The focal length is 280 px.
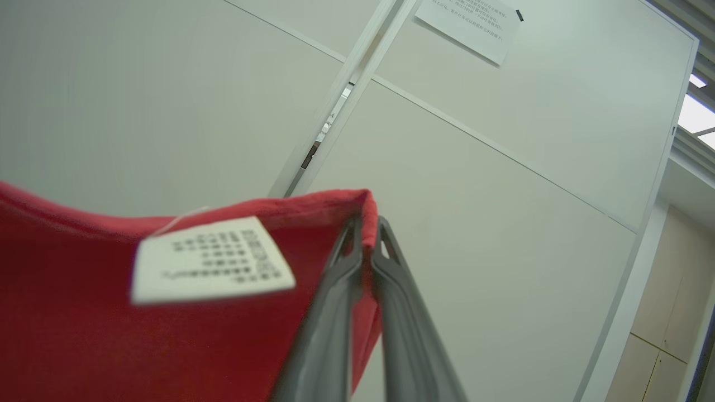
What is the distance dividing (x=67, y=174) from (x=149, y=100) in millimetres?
224

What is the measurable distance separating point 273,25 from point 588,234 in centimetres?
88.6

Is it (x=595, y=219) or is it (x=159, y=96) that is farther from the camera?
(x=595, y=219)

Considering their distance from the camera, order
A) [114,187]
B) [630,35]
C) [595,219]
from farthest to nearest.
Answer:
1. [630,35]
2. [595,219]
3. [114,187]

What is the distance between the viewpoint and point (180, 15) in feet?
1.938

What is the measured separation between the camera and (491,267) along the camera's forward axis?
25.23 inches

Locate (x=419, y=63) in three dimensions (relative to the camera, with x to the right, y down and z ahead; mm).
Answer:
(149, -321, 640)

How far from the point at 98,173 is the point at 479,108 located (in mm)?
858

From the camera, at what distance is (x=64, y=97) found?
54.9 cm

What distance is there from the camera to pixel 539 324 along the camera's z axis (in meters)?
0.625

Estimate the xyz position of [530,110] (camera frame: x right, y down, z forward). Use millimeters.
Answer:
(439, -224, 680)

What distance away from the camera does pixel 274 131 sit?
23.41 inches

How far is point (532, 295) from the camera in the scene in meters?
0.638

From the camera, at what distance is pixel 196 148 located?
1.890 ft

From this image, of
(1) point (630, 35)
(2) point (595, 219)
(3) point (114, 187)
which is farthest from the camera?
(1) point (630, 35)

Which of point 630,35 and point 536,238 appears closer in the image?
point 536,238

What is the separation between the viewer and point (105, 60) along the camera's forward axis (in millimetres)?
570

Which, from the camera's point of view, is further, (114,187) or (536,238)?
(536,238)

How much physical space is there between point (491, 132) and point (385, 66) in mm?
297

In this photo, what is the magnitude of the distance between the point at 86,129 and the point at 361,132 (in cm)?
58.0

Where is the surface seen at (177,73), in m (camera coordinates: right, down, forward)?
(-0.386, -0.274, 0.585)

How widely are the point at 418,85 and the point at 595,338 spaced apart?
0.726 meters

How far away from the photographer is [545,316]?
627 millimetres
